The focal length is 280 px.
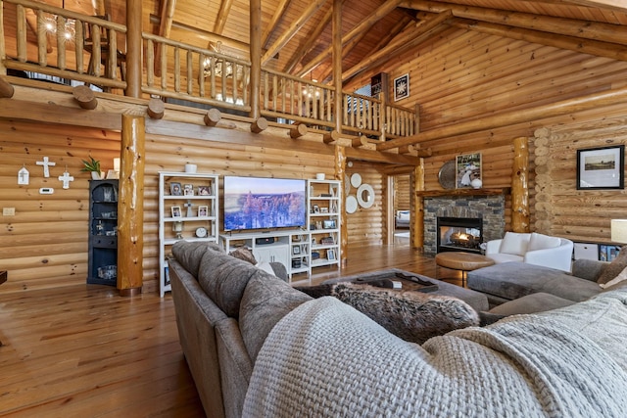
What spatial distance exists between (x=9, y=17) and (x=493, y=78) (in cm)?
987

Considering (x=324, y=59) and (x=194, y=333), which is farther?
(x=324, y=59)

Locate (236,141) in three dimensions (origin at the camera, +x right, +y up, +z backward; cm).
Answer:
(-122, 107, -446)

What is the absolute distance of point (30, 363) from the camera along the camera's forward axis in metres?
2.08

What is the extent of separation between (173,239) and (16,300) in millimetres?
1902

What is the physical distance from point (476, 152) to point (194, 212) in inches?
220

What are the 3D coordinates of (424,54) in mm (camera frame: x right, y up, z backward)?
(2665, 3709, -6727)

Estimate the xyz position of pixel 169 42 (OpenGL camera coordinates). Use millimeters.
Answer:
(-2014, 2337, -3939)

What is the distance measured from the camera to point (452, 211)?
240 inches

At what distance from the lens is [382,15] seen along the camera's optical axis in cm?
550

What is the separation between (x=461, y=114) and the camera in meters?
6.01

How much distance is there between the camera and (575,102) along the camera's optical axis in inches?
148

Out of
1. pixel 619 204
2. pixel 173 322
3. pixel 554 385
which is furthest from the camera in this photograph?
pixel 619 204

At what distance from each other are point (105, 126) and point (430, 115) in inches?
249

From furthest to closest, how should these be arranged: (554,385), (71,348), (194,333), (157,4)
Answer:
(157,4)
(71,348)
(194,333)
(554,385)

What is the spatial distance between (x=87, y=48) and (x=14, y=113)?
173 cm

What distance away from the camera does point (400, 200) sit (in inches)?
521

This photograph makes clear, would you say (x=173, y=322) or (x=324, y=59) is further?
(x=324, y=59)

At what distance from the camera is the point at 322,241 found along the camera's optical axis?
543cm

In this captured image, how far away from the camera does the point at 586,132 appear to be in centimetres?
431

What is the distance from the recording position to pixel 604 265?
8.79 ft

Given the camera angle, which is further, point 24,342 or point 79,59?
point 79,59

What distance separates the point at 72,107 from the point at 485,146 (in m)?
6.79
